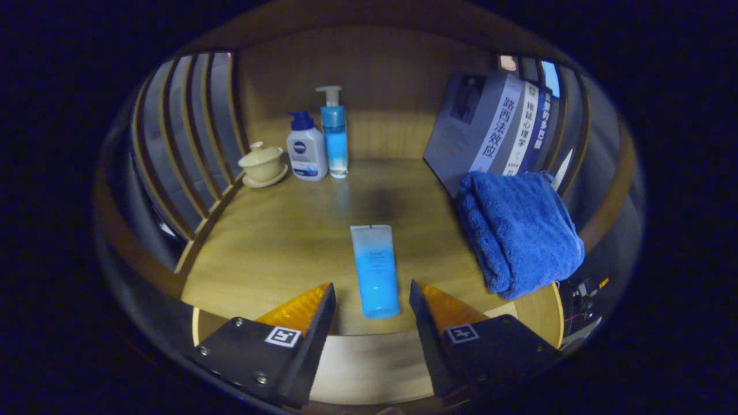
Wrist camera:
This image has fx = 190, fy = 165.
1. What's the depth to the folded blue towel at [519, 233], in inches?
Roughly 6.0 in.
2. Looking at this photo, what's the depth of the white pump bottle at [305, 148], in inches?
Approximately 10.9 in.
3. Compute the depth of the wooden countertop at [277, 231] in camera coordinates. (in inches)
Its depth is about 9.2 in.
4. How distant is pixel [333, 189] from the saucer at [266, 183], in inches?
I get 5.0 in.
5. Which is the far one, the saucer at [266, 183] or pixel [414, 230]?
The saucer at [266, 183], it's more distant.
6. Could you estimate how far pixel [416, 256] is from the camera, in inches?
8.2 in or so.
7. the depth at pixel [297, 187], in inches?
Looks like 12.3 in.
